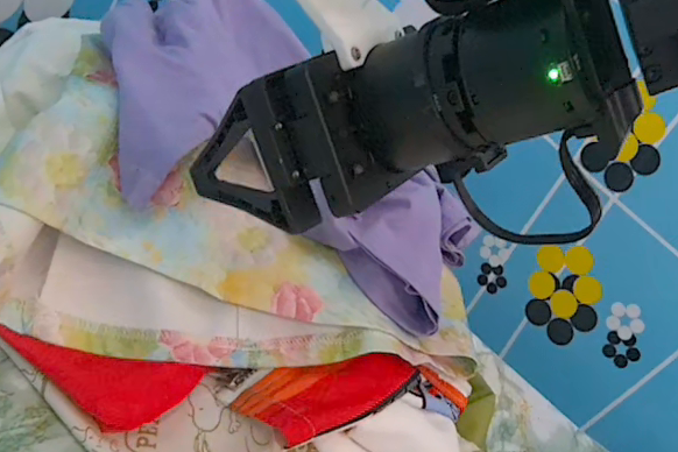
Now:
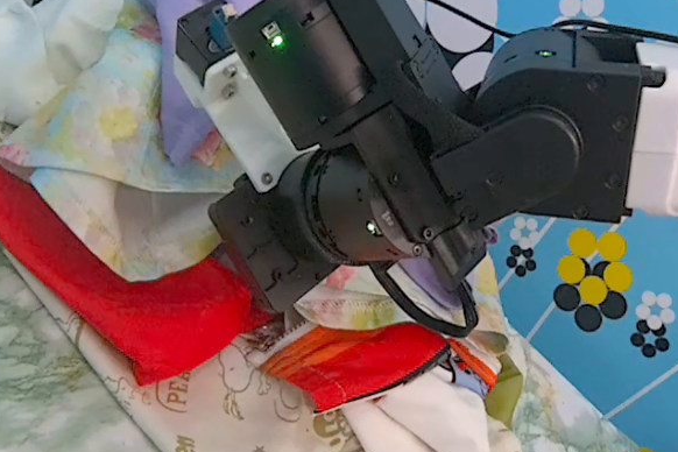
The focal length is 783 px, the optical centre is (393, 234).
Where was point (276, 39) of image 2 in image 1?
moved
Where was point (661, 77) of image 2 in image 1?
moved
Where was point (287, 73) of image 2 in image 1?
moved
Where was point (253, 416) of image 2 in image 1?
out of view
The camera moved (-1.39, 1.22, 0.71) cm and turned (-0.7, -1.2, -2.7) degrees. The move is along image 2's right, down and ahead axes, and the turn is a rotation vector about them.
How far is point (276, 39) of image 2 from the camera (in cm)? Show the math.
Match in image 1: it moved, so can't triangulate
Depth by eye: about 32.4 cm
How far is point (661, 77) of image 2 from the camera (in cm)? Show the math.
Match in image 1: it moved, so can't triangulate
Depth by eye: about 28.8 cm
